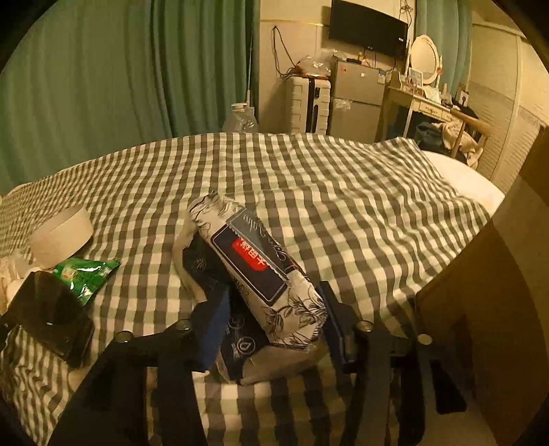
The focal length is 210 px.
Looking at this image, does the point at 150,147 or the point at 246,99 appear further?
the point at 246,99

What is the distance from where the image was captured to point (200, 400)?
8.6 cm

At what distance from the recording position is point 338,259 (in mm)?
153

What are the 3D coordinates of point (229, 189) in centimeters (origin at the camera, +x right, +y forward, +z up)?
(-4.7, 21.8, 4.2)

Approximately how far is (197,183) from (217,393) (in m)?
0.205

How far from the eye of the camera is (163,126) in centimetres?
160.4

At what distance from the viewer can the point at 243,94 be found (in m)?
1.543

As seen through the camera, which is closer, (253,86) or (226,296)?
(226,296)

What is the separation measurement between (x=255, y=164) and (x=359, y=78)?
4.742ft

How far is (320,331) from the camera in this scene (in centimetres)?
8.4

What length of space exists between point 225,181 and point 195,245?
11.5 cm

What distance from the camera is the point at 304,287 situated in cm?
9.2

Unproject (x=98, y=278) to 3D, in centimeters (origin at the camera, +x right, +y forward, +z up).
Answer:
(-14.3, 12.6, -3.9)

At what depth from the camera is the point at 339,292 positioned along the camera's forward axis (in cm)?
13.5

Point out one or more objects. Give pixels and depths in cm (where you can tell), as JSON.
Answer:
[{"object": "cardboard box", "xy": [508, 292]}, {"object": "green sachet", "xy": [86, 274]}, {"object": "white tape ring", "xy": [60, 236]}, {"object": "black-and-white tissue pack", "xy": [261, 274], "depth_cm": 9.5}]

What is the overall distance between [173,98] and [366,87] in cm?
158.9

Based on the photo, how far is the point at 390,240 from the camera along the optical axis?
0.551 feet

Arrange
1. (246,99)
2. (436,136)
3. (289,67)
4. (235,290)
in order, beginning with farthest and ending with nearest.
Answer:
(246,99)
(289,67)
(436,136)
(235,290)
